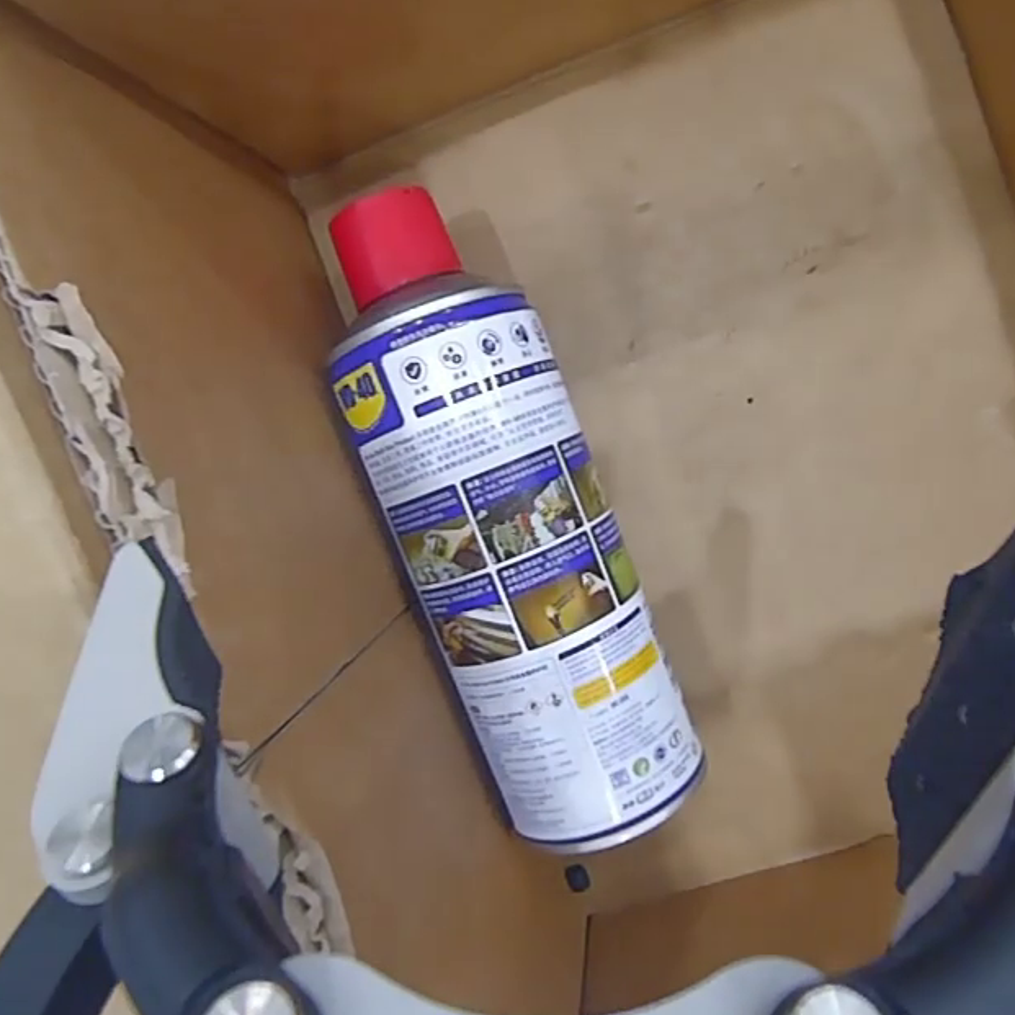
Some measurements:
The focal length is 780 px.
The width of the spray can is 6.0 cm.
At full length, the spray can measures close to 19.2 cm.
